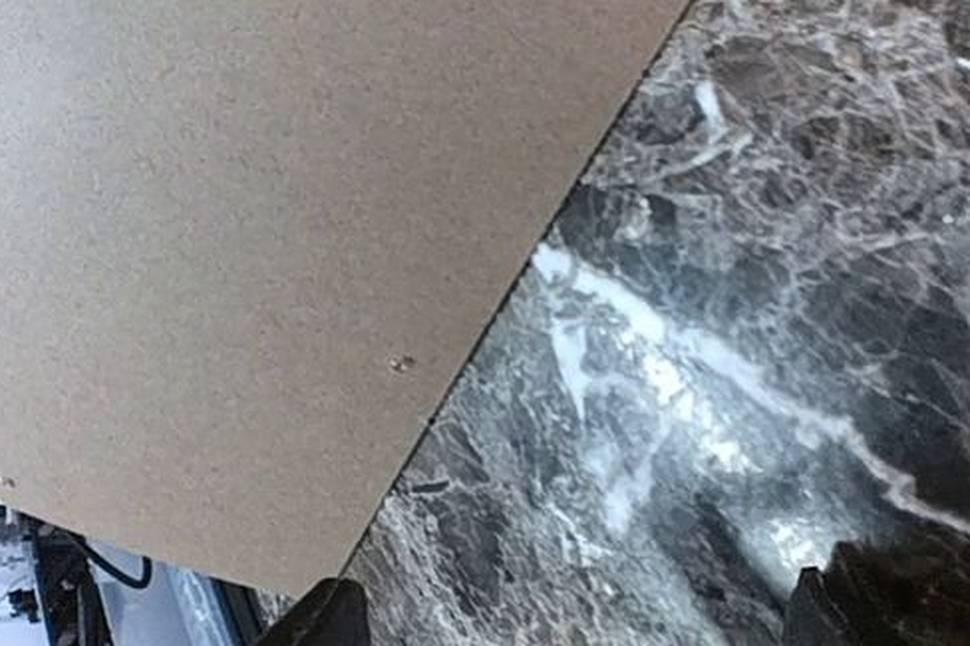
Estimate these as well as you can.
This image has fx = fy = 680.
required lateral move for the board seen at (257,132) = Left
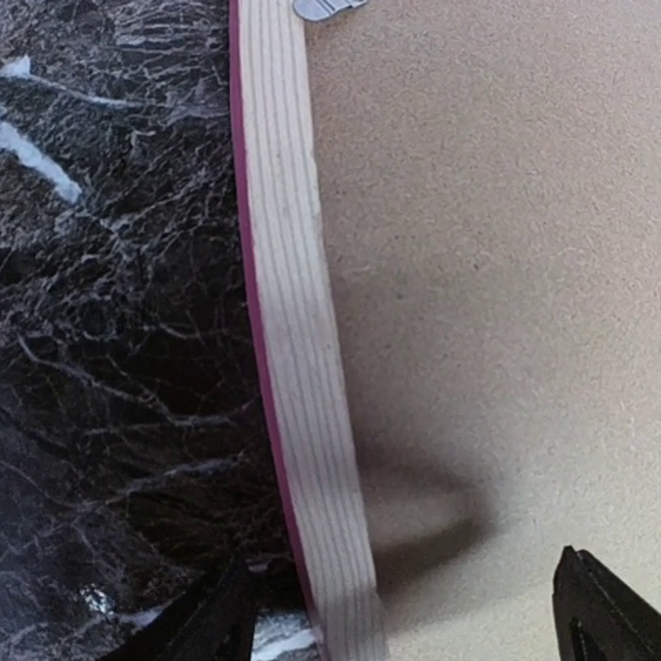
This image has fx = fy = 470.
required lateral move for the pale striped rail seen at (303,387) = Left
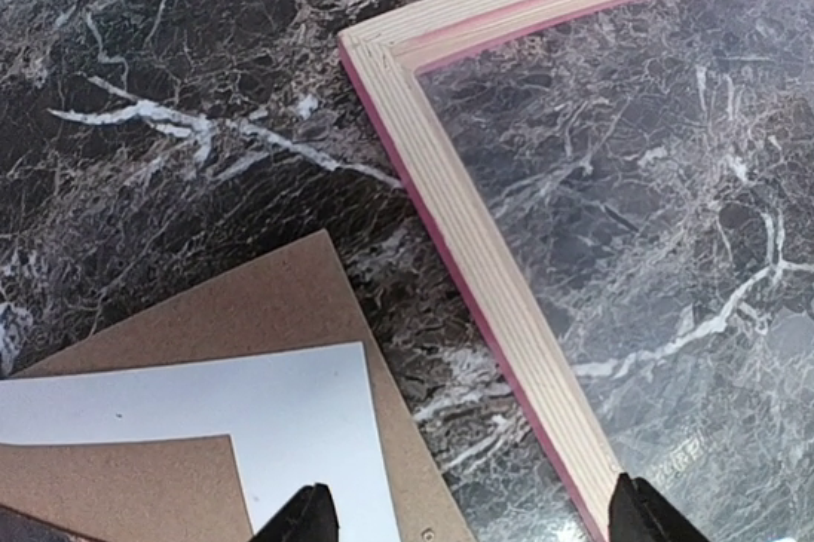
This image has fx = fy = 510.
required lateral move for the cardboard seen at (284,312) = Left
